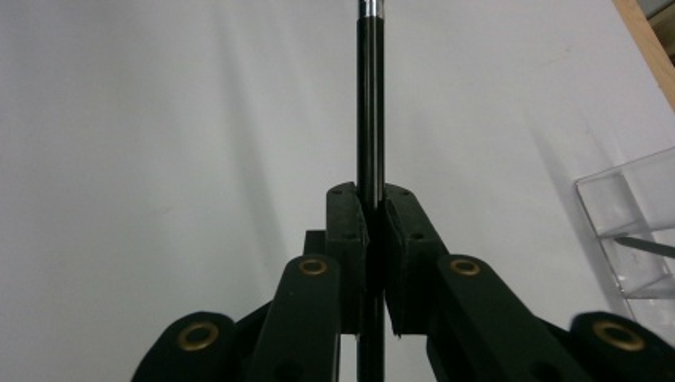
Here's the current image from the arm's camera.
The distance between the lens and the spot at pixel column 459, row 263 is 2.8 inches.
The range from the camera to the spot at pixel column 75, row 249 is 5.7 inches.
Along the camera's viewing axis, the spot at pixel column 500, row 231 is 8.6 inches out.
From where the picture was taken, the spot at pixel column 562, row 301 is about 8.6 inches away.
Seen from the camera, the spot at pixel column 257, row 225 lies at a depth of 6.8 inches.
From the viewpoint of this photo, the spot at pixel column 591, row 102 is 11.2 inches away.
